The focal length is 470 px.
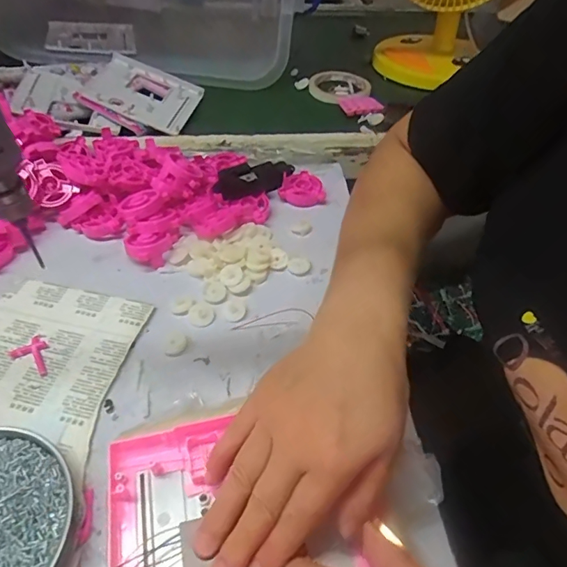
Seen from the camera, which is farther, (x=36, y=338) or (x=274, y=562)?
(x=36, y=338)

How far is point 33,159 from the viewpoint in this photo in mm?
523

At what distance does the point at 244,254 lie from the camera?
485 mm

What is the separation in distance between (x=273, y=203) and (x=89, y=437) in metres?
0.332

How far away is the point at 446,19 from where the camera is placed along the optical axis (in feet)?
2.590

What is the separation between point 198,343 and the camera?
1.384 ft

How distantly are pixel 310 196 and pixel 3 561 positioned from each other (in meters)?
0.436

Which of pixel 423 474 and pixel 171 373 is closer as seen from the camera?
pixel 423 474

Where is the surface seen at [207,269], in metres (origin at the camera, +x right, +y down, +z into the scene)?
(-0.076, -0.014, 0.468)

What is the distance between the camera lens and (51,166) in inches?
20.96

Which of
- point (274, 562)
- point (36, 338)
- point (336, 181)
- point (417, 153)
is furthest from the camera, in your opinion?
point (336, 181)

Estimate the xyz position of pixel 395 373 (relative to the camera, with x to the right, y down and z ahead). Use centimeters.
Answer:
(6.5, 5.2, 27.2)

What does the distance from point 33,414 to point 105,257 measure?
0.182 metres

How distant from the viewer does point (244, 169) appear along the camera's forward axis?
0.552 m

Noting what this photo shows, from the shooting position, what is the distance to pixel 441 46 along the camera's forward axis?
0.803 metres

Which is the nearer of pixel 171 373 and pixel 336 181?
pixel 171 373

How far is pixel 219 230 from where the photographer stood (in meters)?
0.496

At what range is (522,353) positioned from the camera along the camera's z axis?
9.70 inches

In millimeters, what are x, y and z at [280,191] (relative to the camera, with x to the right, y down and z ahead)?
(-4, -110, 558)

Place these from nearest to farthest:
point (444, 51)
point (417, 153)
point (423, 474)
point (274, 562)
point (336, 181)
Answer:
point (274, 562), point (423, 474), point (417, 153), point (336, 181), point (444, 51)

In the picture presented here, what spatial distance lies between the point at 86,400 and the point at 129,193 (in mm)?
244

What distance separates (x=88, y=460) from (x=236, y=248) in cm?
24.1

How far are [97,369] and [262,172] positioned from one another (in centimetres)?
29.7
